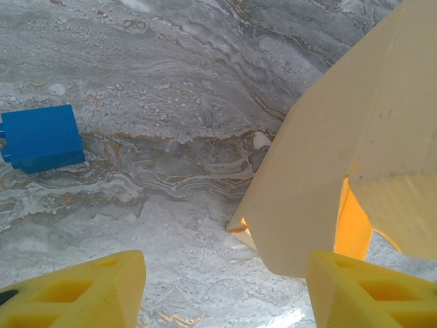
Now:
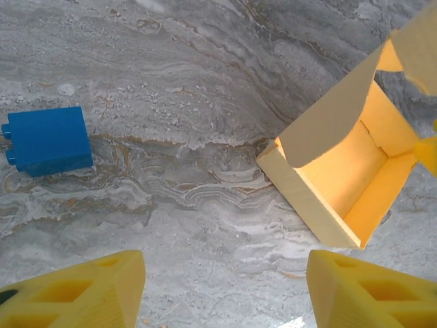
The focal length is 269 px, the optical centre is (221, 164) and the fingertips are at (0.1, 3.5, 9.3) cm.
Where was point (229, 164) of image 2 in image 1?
[217, 156]
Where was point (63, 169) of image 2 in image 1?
[56, 165]
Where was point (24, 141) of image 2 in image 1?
[18, 139]
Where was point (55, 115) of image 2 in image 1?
[47, 113]
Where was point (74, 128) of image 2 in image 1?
[66, 126]
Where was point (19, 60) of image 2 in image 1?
[10, 62]
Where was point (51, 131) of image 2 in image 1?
[43, 129]
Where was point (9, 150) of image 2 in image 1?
[3, 148]
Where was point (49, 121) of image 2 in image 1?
[41, 120]
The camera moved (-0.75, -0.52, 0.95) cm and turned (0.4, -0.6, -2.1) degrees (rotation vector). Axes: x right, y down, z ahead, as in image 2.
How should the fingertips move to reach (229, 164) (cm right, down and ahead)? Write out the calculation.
Match in image 1: (217, 156)
Lens distortion: small
Without the rotation = (217, 156) rotated by (-0.4, 0.6, 2.1) degrees = (220, 158)
Disparity in x = 220 - 229 = -9 px, too small to triangulate
Depth by eye ≈ 23.2 cm
Right of the camera = (x - centre x) × depth / focal length = (229 - 221) × 23.2 / 269 = 0.7 cm
Down from the camera = (y - centre y) × depth / focal length = (164 - 164) × 23.2 / 269 = 0.0 cm
Offset = (right, down, depth) - fingertips = (0.7, 0.0, 23.2) - (0.1, 3.5, 9.3) = (0.6, -3.5, 13.9) cm
Is that point where the fingertips would close? no
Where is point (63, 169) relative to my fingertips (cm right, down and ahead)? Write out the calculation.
Match in image 1: (56, 165)
Lens distortion: small
Without the rotation = (56, 165) rotated by (-0.4, 0.6, 2.1) degrees = (60, 161)
Disparity in y = 161 - 169 = -8 px, too small to triangulate
Depth by eye ≈ 17.6 cm
Right of the camera ≈ -10.5 cm
Down from the camera ≈ 0.3 cm
Offset = (right, down, depth) - fingertips = (-10.5, 0.3, 17.6) - (0.1, 3.5, 9.3) = (-10.6, -3.2, 8.3) cm
Is that point where the fingertips would close? no
